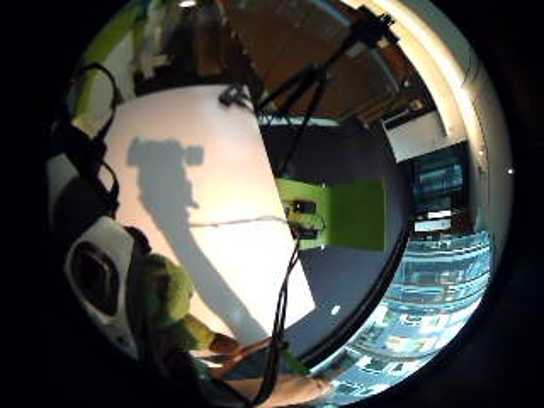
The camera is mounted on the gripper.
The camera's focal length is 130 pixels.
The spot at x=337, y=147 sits 1699 mm from the camera.
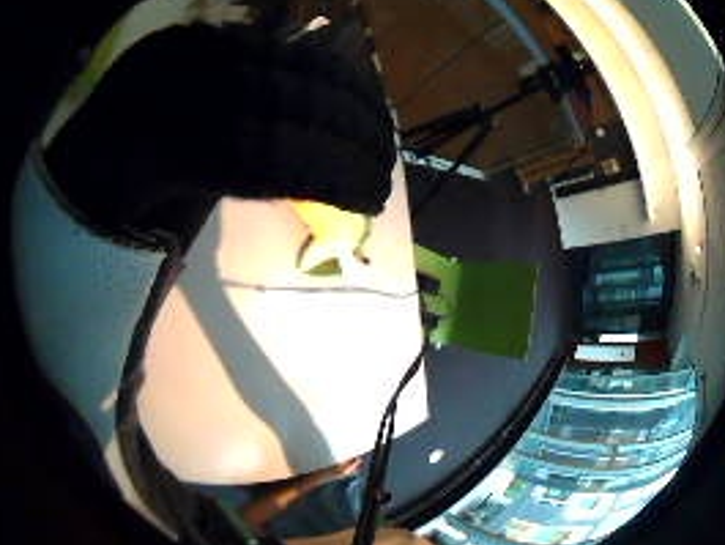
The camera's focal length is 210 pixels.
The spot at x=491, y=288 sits 801 mm from the camera.
